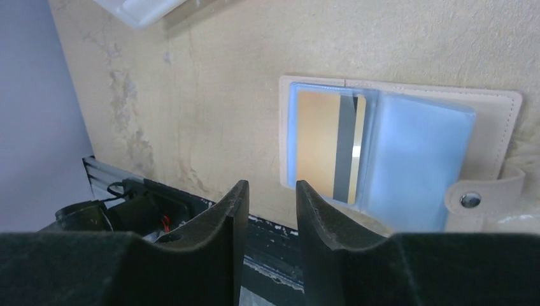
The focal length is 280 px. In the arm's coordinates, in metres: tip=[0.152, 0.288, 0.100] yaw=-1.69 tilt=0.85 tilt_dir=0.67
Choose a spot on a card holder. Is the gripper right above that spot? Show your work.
Card holder: pixel (420, 159)
Where the gripper would land: (347, 146)
Gap right in the picture: about 0.053 m
Gap up in the picture: about 0.001 m
Picture right, in the arm's axes = (cos(yaw), sin(yaw)) = (cos(-1.69), sin(-1.69)) = (-0.119, -0.993)
Picture up, in the arm's axes = (-sin(yaw), cos(yaw)) = (0.993, -0.119)
Move = gap right * picture right + gap up * picture up = 0.053 * (-0.119, -0.993) + 0.001 * (0.993, -0.119) = (-0.005, -0.053) m
Target = tip + move = (0.152, 0.288) + (-0.005, -0.053) = (0.147, 0.235) m
Distance to move = sqrt((-0.005)^2 + (-0.053)^2) = 0.053 m
Lined up (within 0.02 m)? 0.053 >= 0.02, so no
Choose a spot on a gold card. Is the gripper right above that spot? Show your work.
Gold card: pixel (318, 140)
Where the gripper would land: (347, 146)
Gap right in the picture: about -0.025 m
Gap up in the picture: about 0.001 m
Picture right, in the arm's axes = (cos(yaw), sin(yaw)) = (cos(-1.69), sin(-1.69)) = (-0.119, -0.993)
Picture up, in the arm's axes = (-sin(yaw), cos(yaw)) = (0.993, -0.119)
Move = gap right * picture right + gap up * picture up = -0.025 * (-0.119, -0.993) + 0.001 * (0.993, -0.119) = (0.004, 0.025) m
Target = tip + move = (0.152, 0.288) + (0.004, 0.025) = (0.156, 0.313) m
Distance to move = sqrt(0.004^2 + 0.025^2) = 0.025 m
Lined up (within 0.02 m)? 0.025 >= 0.02, so no
